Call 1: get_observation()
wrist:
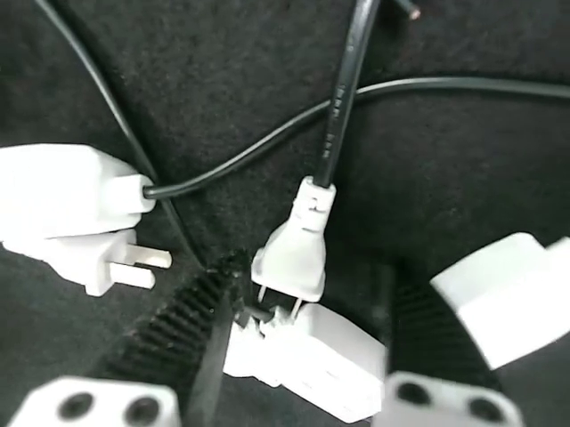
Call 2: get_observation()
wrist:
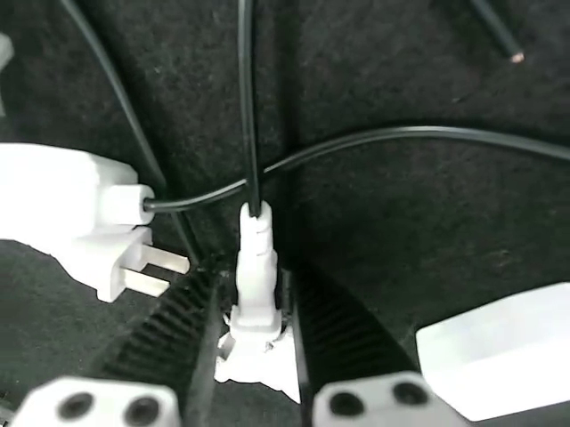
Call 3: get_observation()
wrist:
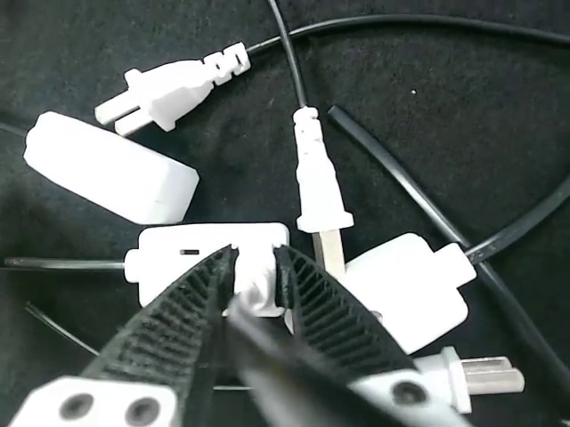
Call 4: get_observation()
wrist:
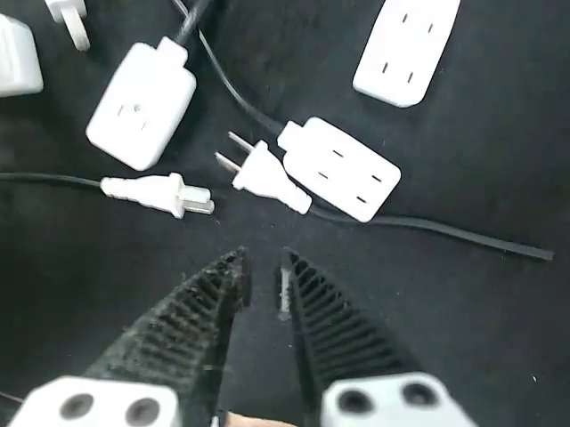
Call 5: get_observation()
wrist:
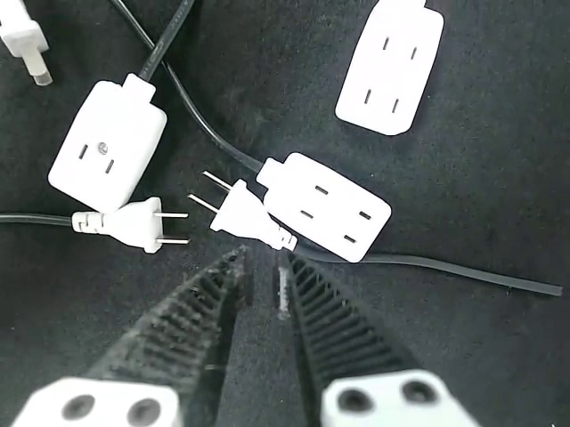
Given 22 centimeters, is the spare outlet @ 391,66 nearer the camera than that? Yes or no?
Yes

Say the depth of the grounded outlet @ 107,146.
16 centimeters

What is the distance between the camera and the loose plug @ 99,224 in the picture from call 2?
10 centimeters

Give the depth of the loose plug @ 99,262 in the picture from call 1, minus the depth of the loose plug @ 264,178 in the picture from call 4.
-7 centimeters

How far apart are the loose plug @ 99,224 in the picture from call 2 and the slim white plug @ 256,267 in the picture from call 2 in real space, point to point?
4 centimeters

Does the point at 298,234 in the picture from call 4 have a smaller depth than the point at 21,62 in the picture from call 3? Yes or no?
No

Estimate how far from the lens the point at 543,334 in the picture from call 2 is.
11 centimeters

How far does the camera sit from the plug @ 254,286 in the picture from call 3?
12 centimeters

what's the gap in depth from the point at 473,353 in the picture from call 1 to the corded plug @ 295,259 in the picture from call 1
3 centimeters

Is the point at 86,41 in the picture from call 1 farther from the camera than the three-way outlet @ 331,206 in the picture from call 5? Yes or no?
No

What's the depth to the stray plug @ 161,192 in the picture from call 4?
20 centimeters

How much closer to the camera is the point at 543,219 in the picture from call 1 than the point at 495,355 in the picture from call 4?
10 centimeters

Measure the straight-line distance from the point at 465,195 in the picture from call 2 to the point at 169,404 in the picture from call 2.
8 centimeters

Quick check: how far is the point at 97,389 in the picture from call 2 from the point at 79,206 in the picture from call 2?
4 centimeters

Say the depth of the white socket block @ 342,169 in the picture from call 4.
18 centimeters

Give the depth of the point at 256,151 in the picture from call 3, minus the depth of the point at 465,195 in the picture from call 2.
4 centimeters

